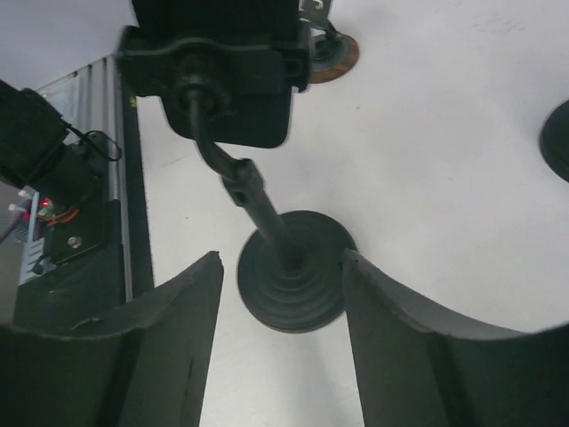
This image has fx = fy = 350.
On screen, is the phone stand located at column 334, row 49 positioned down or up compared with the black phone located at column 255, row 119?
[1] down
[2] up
2
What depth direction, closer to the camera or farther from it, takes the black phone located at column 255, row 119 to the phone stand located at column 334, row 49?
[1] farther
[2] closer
1
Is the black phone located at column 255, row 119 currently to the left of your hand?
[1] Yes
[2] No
1
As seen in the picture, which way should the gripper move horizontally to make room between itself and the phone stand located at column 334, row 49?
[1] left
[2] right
1
